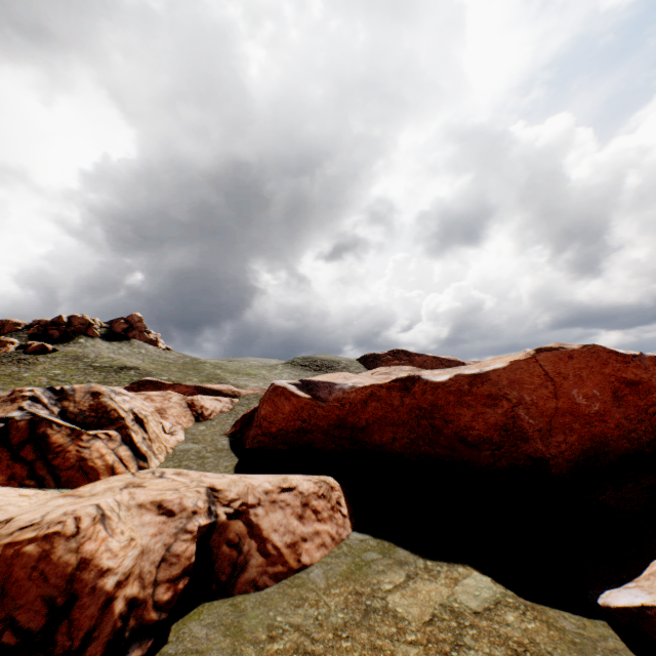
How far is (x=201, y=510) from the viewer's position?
13.2m

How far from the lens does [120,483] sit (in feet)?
47.9

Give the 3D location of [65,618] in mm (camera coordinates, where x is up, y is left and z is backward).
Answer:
(-7835, 7089, -8844)

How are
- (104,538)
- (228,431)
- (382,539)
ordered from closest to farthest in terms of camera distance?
(104,538) < (382,539) < (228,431)

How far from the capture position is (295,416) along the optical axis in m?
25.9

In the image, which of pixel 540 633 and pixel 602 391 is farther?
pixel 602 391

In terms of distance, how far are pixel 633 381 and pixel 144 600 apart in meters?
30.1

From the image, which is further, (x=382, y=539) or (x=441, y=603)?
(x=382, y=539)

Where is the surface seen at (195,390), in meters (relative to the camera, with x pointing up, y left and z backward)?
(-7.59, 16.25, -40.16)

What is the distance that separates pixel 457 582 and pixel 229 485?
10388mm

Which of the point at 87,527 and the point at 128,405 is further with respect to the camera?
the point at 128,405

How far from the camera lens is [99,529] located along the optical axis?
10484 millimetres

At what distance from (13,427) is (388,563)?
20.4m

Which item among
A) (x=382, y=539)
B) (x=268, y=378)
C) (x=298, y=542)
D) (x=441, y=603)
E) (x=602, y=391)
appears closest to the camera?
(x=441, y=603)

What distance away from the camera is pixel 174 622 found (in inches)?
419

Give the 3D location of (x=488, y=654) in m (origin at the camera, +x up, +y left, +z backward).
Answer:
(-10.17, -5.00, -10.22)

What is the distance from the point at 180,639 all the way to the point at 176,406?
25.4 m

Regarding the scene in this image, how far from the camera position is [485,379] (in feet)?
69.6

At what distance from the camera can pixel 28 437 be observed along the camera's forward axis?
17781mm

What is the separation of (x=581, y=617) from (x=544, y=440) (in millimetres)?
11506

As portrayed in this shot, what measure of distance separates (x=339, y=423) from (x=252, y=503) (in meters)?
11.2

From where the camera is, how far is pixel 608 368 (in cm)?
2253

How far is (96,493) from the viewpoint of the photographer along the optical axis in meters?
13.9
